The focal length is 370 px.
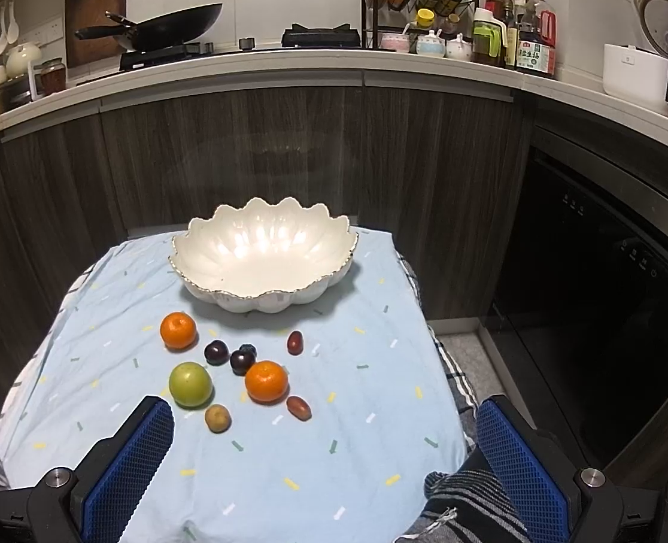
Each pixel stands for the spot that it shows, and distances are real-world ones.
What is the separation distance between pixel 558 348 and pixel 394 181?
527 millimetres

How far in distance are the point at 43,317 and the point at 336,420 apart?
3.485 feet

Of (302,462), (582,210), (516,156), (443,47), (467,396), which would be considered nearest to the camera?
(302,462)

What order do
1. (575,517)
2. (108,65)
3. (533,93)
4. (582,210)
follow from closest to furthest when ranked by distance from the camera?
(575,517), (582,210), (533,93), (108,65)

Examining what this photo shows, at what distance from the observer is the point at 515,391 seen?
858 millimetres

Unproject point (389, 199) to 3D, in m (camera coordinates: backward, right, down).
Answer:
(-0.850, 0.131, -0.169)

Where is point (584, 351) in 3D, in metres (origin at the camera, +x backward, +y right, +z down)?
(-0.596, 0.496, 0.149)

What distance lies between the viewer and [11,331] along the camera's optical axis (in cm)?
72.7

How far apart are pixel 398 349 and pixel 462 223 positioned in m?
0.566

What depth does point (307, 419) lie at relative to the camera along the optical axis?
0.354 m

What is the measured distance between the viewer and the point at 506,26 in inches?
32.51

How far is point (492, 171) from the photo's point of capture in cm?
82.2

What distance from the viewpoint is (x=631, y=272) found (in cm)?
46.7

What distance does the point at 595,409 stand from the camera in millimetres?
544

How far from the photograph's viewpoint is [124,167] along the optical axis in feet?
2.417

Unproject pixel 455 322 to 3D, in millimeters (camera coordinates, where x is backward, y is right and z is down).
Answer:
(-1095, 376, 156)

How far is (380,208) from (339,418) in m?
0.595

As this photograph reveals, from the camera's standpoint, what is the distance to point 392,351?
0.434 m

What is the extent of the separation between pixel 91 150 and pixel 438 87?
0.795m

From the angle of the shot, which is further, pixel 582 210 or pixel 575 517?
pixel 582 210

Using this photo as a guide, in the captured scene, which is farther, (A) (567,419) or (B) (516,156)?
(B) (516,156)

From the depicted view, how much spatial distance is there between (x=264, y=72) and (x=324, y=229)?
1.185 feet

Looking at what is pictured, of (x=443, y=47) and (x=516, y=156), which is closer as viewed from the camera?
(x=516, y=156)
